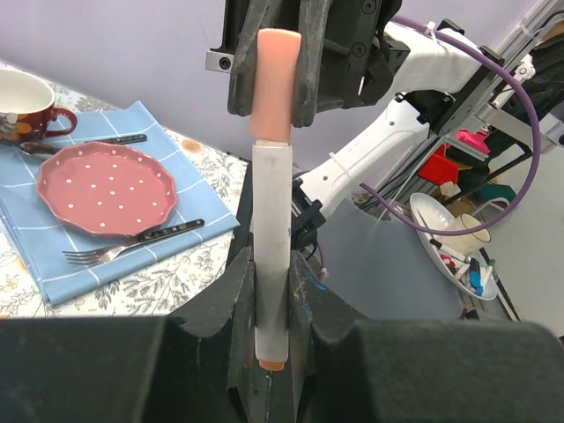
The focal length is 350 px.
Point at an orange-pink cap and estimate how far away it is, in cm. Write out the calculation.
Location: (273, 84)
Endpoints: (270, 140), (279, 29)
Span in the image = sqrt((279 - 270)^2 + (140 - 29)^2) = 111 px
Actual span: about 3.1 cm
Distance from the camera = focal length * actual span / span in the image = 350 * 3.1 / 111 = 9.8 cm
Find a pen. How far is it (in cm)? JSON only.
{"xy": [271, 220], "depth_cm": 11.4}
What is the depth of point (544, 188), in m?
2.219
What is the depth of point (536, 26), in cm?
57.7
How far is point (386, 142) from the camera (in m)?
0.483
